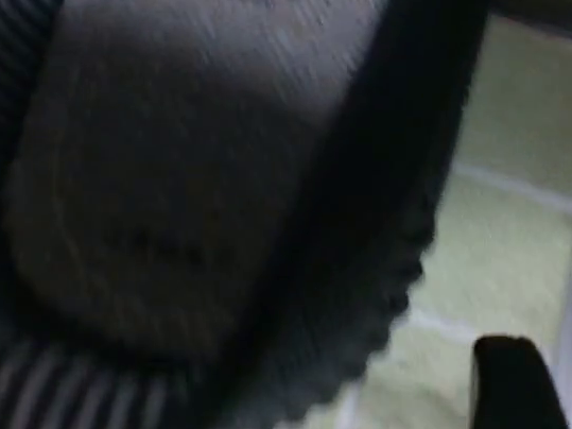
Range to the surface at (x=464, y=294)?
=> Roughly 0.251 m from the viewpoint.
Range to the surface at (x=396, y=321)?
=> Roughly 0.251 m from the viewpoint.
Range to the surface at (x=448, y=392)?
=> Roughly 0.250 m from the viewpoint.
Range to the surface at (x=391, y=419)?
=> Roughly 0.249 m from the viewpoint.
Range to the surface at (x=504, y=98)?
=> Roughly 0.253 m from the viewpoint.
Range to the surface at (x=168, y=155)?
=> Roughly 0.247 m from the viewpoint.
